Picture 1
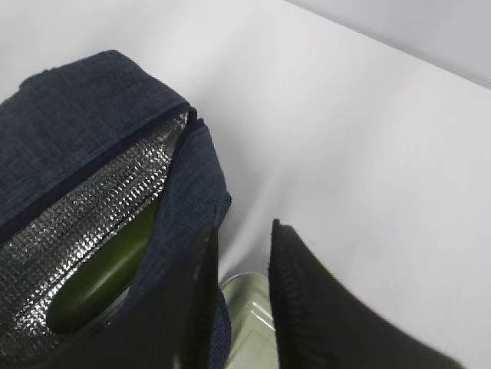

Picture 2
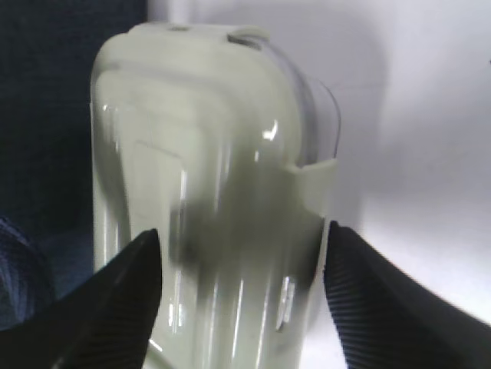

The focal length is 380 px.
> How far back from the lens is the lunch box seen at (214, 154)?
0.104 meters.
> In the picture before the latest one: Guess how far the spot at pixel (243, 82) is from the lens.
0.424 meters.
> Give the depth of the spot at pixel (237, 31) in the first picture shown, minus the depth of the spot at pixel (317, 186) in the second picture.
0.342 meters.
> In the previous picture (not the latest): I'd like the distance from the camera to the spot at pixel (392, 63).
0.424 meters.
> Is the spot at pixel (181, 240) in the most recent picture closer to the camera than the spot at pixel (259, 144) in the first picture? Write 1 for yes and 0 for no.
1
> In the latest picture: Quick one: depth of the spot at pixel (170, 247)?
0.126 meters.
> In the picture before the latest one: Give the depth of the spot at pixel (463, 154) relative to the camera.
0.385 meters.
